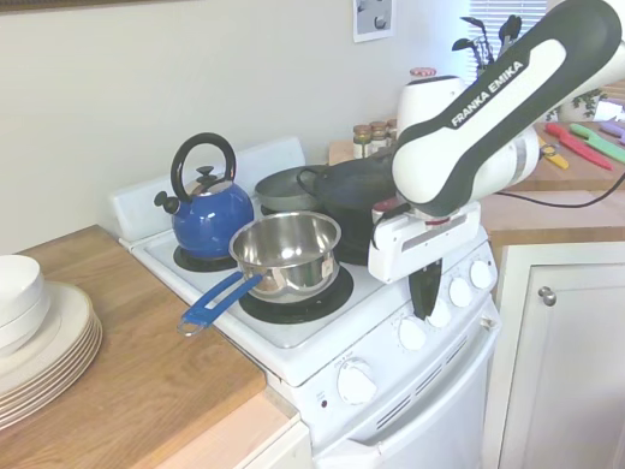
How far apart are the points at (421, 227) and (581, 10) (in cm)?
33.5
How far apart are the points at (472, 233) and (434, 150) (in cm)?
29.1
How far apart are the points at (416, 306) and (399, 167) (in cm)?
29.7
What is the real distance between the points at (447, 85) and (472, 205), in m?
0.195
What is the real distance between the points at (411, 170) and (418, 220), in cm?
15.8
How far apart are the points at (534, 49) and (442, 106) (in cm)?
18.2
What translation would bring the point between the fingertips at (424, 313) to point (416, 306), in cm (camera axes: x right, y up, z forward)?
-1.4, 1.2, -0.4
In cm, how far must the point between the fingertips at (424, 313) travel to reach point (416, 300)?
2.9
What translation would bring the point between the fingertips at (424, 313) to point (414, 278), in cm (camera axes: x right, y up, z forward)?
-2.3, 5.8, -2.8
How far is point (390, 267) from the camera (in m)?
0.603
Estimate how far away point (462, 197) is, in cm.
46.5
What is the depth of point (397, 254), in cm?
60.6
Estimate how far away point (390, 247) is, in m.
0.594
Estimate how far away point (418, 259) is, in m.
0.635
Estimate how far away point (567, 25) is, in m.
0.359
